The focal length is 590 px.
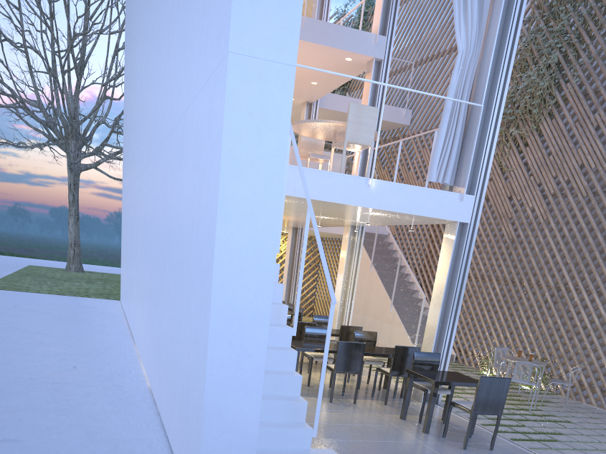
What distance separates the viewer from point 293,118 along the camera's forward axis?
29.0 feet

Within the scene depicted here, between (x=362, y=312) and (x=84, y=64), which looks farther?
(x=84, y=64)

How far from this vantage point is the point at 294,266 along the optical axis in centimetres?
780

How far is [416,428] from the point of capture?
345cm

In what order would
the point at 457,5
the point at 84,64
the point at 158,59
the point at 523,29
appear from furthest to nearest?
the point at 84,64 > the point at 523,29 > the point at 457,5 > the point at 158,59

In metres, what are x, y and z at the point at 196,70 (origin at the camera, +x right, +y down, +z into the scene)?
(-0.38, -0.51, 2.46)

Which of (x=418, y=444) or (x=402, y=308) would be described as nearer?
(x=418, y=444)

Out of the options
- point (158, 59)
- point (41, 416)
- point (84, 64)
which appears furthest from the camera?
point (84, 64)

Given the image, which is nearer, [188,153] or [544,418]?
[188,153]

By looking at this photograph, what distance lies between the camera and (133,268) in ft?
19.4

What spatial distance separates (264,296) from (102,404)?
1791 millimetres

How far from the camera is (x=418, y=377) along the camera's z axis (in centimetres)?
353

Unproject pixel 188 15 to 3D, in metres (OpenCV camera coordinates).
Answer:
(-0.44, -0.75, 2.76)

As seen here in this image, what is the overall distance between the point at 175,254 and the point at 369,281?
4980 mm

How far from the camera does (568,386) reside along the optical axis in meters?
4.79

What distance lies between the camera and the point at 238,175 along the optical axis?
6.21 feet

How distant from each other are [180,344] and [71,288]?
8.39 metres

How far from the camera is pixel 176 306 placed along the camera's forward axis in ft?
8.77

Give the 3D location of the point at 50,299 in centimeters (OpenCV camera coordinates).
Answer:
(-339, 88, 813)

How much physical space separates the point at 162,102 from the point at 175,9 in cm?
55

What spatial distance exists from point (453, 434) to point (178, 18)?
2499mm

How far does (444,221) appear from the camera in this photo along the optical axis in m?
4.41

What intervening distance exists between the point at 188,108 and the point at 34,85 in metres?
13.1
